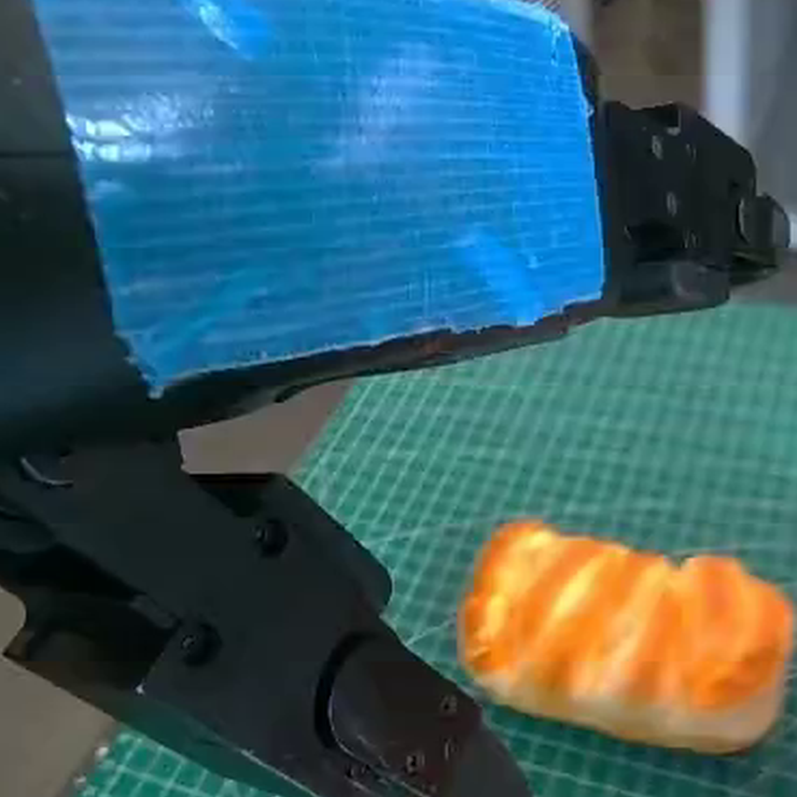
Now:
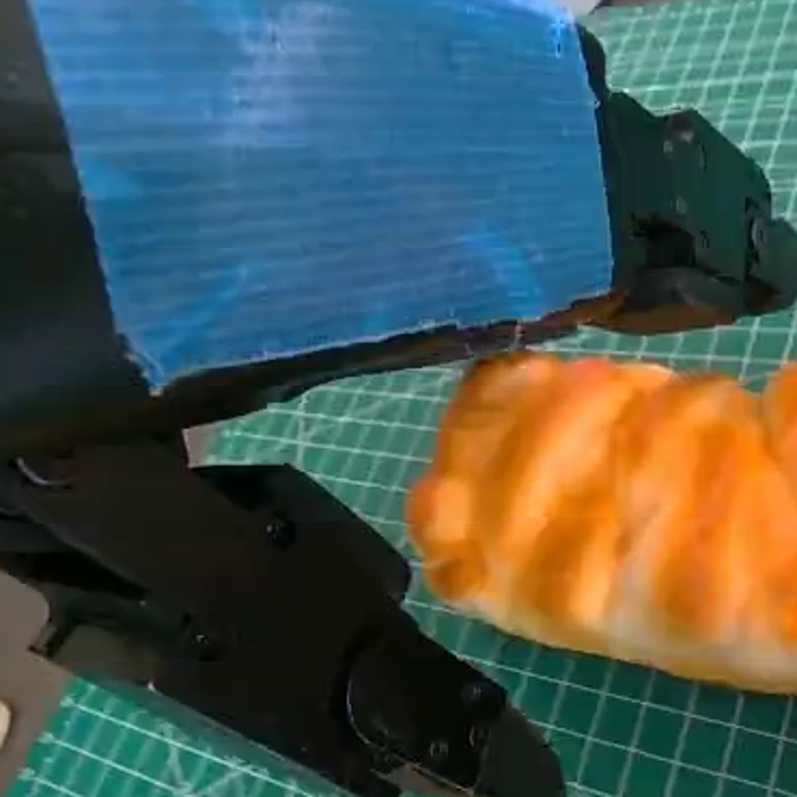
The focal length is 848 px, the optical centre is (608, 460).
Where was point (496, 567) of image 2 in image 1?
[518, 657]
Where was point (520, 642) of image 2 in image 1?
[508, 712]
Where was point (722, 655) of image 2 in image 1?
[651, 721]
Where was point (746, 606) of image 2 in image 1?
[674, 689]
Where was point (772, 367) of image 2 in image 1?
[674, 549]
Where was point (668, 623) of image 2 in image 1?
[627, 697]
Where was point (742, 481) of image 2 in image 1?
[677, 619]
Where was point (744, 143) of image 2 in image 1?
[659, 396]
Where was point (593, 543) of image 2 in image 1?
[586, 647]
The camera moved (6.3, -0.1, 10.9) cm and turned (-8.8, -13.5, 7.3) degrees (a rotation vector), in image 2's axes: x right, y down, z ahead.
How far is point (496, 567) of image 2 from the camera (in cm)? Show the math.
In image 1: (518, 657)
Lens distortion: small
Corrected for the turn = (518, 657) rotated by (8.8, 13.5, -7.3) degrees = (736, 521)
Disparity in x = 736 - 496 = 240 px
Pixels from centre = 736 - 608 = 128 px
Depth = (focal length * move right - pixels from centre * move ahead) / disparity = (848 * 6.3 - 128 * 10.9) / 240 = (5342.4 - 1395.2) / 240 = 3947.2 / 240 = 16.4 cm
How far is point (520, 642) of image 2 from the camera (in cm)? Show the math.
In image 1: (508, 712)
Lens distortion: small
Corrected for the turn = (508, 712) rotated by (8.8, 13.5, -7.3) degrees = (732, 574)
Disparity in x = 732 - 520 = 212 px
Pixels from centre = 732 - 608 = 124 px
Depth = (focal length * move right - pixels from centre * move ahead) / disparity = (848 * 6.3 - 124 * 10.9) / 212 = (5342.4 - 1351.6) / 212 = 3990.8 / 212 = 18.8 cm
